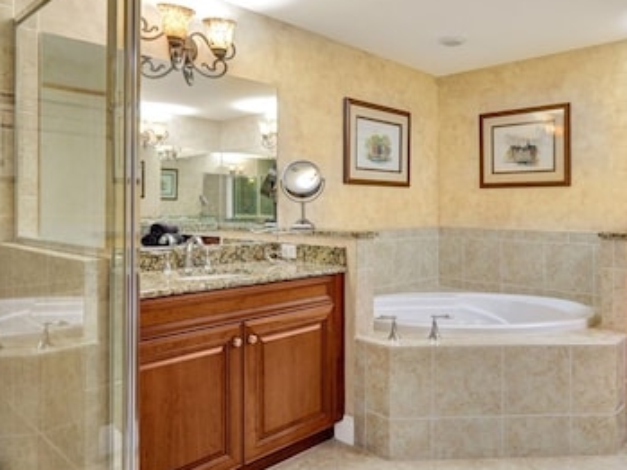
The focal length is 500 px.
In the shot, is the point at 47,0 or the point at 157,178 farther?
the point at 157,178

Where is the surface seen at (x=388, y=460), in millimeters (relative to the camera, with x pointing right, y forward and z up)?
(367, 2353, -1051)

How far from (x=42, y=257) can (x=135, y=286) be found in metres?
0.64

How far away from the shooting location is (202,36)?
100 inches

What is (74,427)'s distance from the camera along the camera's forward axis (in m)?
1.83

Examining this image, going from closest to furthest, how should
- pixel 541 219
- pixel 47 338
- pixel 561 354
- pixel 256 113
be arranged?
pixel 47 338 < pixel 561 354 < pixel 256 113 < pixel 541 219

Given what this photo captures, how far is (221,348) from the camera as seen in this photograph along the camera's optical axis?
2.13 m

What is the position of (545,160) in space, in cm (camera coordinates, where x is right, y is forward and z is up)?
(164, 330, 53)

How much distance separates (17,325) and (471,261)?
9.20 feet

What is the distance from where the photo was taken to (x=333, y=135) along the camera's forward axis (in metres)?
3.19

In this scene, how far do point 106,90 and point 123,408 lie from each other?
102cm

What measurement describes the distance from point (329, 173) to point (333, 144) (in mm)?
188

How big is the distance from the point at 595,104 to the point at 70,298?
3.11m

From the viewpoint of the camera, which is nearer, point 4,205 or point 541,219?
point 4,205

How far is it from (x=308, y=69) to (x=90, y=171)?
1.63 meters

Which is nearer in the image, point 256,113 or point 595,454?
point 595,454

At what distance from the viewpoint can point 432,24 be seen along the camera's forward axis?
279 cm

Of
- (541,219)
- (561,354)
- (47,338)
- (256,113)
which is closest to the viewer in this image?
(47,338)

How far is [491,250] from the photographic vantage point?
3526 millimetres

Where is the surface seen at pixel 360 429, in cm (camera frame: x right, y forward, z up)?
(25, 250, -96)

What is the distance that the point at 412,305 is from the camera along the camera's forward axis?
3.33m

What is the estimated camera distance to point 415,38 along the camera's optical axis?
3039 millimetres

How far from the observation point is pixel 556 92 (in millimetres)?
3212
